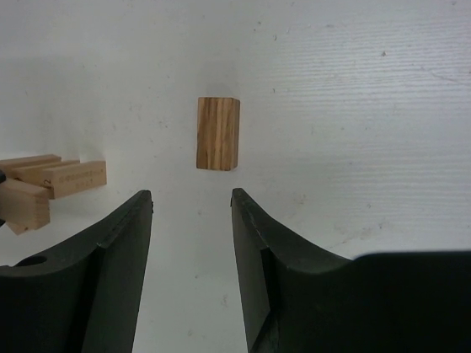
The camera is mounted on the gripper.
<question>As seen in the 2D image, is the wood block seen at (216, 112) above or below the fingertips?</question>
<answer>above</answer>
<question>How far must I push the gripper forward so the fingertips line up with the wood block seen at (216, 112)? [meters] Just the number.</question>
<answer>0.119</answer>
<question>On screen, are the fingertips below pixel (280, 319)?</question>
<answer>no</answer>
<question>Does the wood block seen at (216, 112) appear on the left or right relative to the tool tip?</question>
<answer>right</answer>
